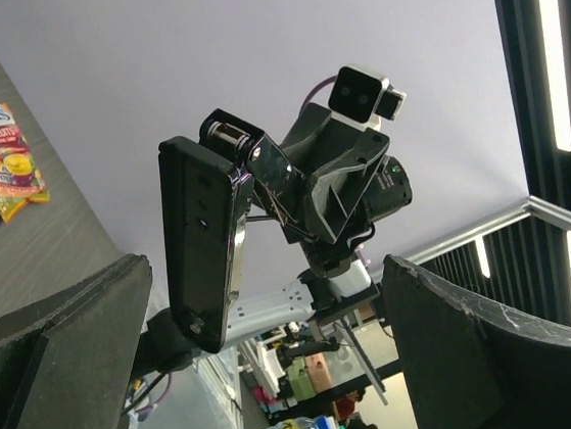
- Taking depth into account, what's the distance between the spot at pixel (x=106, y=39) and the spot at pixel (x=561, y=149)?
a: 5.589 m
b: 2.678 m
c: 1.283 m
- b
- How far into the scene is the spot at pixel (x=479, y=223), counting from the camera?
a: 1.801 m
b: 0.991 m
c: 0.300 m
d: 0.545 m
- b
- I want to know how far the spot at pixel (x=106, y=39) is from the camera.
a: 3.982 m
b: 2.242 m
c: 0.710 m
d: 1.262 m
- c
- How far is the spot at pixel (x=561, y=149) from me, looking through this camera?
a: 5.188 m
b: 1.183 m
c: 2.477 m
d: 0.565 m
- c
- Which is the more faraway one, the spot at pixel (x=515, y=83) or the spot at pixel (x=483, y=281)?
a: the spot at pixel (x=515, y=83)
b: the spot at pixel (x=483, y=281)
- b
- Is the camera more than 0.6 m away from the spot at pixel (x=185, y=103)?
a: Yes
b: No
- a
- Looking at this photo, what's the depth of the spot at pixel (x=405, y=350)?
a: 0.124 m
b: 0.346 m
c: 0.577 m
d: 0.207 m
- a
